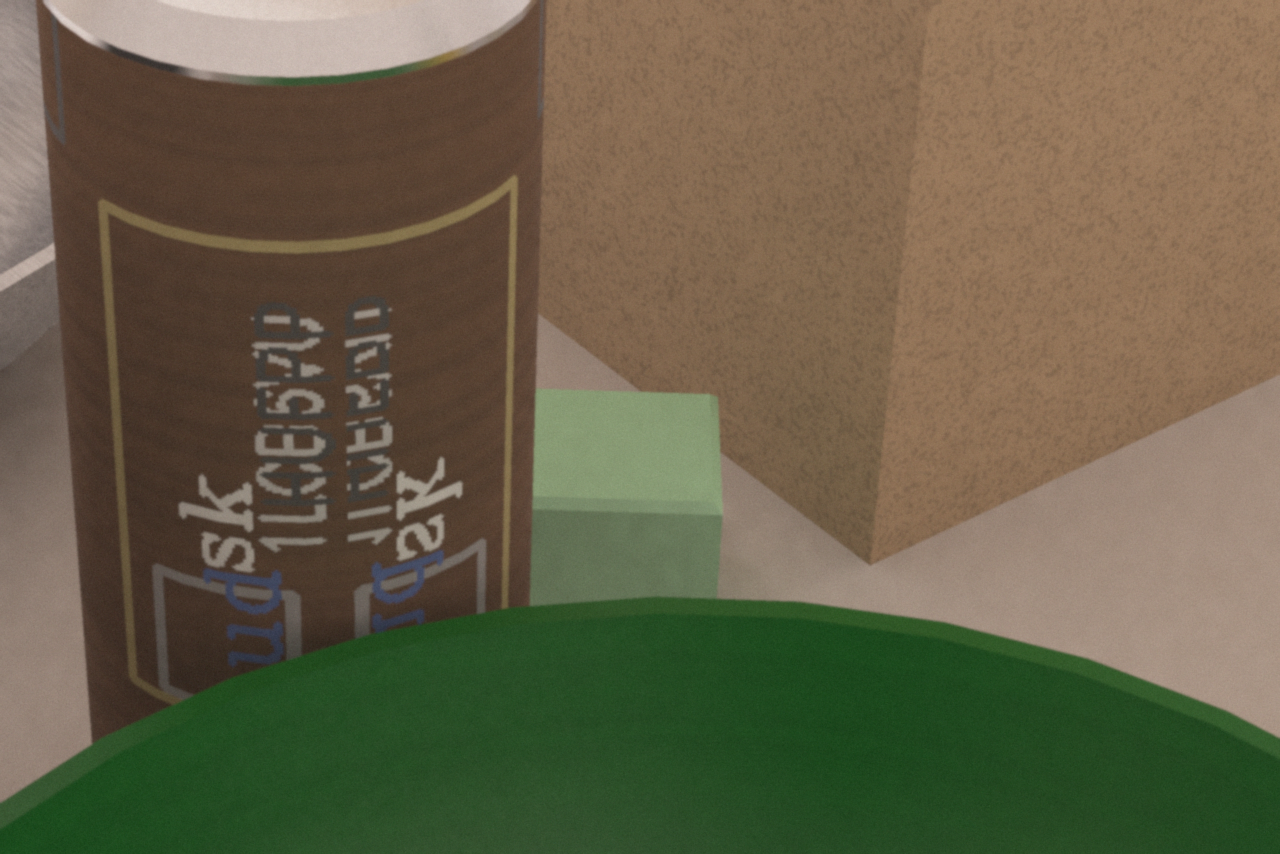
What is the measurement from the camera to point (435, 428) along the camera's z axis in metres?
0.34

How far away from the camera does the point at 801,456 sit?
18.34 inches

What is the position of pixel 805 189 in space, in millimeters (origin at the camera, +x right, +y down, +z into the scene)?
(23, -33, 443)

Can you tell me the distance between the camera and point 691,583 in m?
0.43

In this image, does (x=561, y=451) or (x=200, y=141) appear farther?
(x=561, y=451)

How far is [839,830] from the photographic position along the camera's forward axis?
354mm

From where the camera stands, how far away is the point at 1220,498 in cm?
47.9

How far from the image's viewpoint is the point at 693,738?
0.35 metres

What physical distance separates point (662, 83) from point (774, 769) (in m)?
0.14

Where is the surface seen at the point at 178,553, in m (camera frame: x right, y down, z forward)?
(-0.050, 0.014, 0.343)

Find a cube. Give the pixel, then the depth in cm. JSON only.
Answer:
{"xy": [625, 496], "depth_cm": 42.5}

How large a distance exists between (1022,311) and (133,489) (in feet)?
0.52

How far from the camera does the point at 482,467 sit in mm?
346

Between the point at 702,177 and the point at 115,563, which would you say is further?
the point at 702,177

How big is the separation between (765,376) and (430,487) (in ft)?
0.43

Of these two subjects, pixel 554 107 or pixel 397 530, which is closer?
pixel 397 530

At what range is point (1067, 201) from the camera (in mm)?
448

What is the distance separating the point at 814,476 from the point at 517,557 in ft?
0.36
